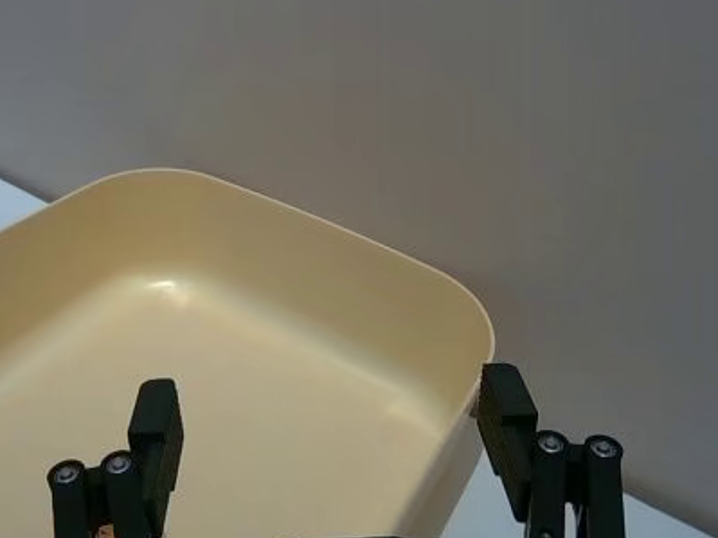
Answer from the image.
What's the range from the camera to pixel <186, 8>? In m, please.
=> about 0.351 m
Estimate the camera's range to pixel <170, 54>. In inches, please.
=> about 14.8 in
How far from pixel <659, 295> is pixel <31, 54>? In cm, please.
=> about 39.2 cm
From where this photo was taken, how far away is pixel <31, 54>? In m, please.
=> about 0.439 m
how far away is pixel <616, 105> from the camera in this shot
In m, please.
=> about 0.268 m
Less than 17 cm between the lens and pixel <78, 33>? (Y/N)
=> N
